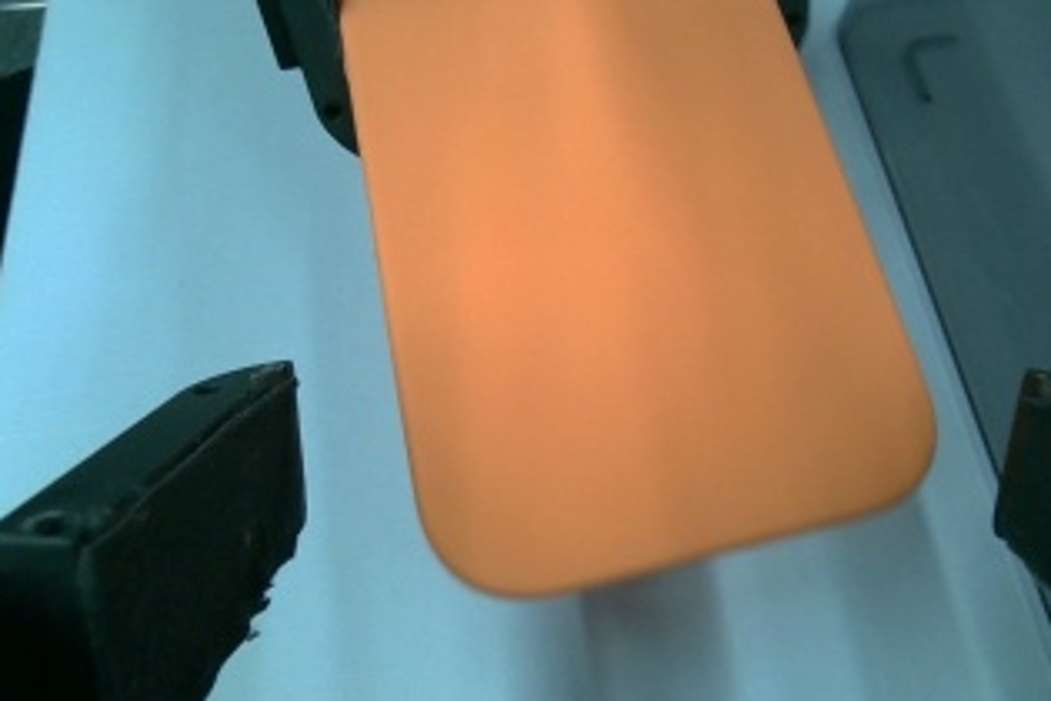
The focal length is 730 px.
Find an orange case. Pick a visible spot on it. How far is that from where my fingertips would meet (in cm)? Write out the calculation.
Where the fingertips would meet: pixel (634, 376), depth ≈ 11.2 cm
Orange case: pixel (668, 408), depth ≈ 8.8 cm
Forward = object depth − fingertip depth = 8.8 − 11.2 = -2.4 cm
Right of the fingertips ≈ 0.2 cm
Down from the fingertips ≈ 0.3 cm
Straight-line distance = √(forward² + right² + down²) = √((-2.4)² + 0.2² + 0.3²) = 2.4 cm
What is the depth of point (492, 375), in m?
0.09
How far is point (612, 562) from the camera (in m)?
0.08
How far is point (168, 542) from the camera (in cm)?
6.3
